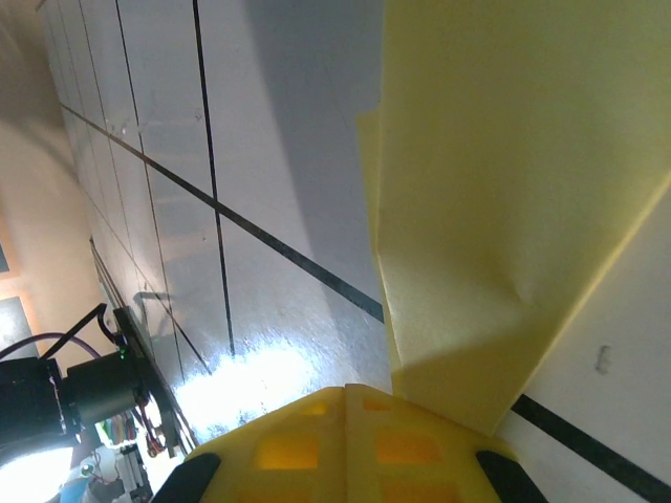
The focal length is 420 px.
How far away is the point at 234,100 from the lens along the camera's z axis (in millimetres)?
114

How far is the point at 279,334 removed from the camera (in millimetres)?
129

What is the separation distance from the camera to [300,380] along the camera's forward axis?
0.407 feet

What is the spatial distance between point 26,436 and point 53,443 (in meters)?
0.02

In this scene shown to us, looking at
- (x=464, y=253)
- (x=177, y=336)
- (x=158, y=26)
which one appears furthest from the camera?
(x=177, y=336)

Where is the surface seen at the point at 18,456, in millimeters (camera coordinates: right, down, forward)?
(-263, 167, 341)

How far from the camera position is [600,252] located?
4.7cm

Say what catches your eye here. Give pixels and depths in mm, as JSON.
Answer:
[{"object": "sheet", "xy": [503, 157], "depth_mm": 54}]

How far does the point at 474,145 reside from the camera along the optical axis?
57 millimetres

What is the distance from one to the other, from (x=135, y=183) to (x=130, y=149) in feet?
0.07

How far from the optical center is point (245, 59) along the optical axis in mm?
104

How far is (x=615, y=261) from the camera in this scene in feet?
0.15

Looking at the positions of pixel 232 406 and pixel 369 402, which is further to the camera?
pixel 232 406

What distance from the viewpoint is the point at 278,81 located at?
94 mm

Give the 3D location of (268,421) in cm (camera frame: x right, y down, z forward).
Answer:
(-1.2, 3.0, 7.4)

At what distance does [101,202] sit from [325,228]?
0.40 metres

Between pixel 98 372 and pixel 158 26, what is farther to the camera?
pixel 98 372

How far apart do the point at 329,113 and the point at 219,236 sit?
0.274ft
